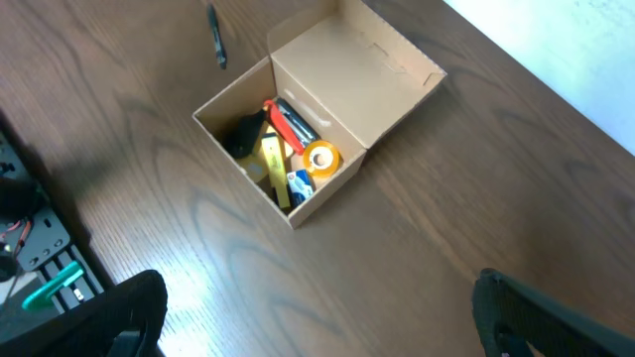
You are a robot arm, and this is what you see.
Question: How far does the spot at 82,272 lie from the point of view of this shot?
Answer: About 44.0cm from the camera.

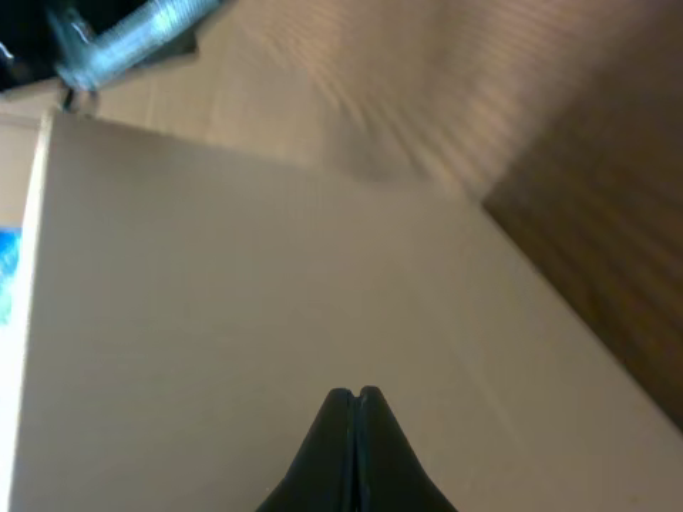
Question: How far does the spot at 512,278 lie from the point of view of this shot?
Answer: About 22.9cm from the camera.

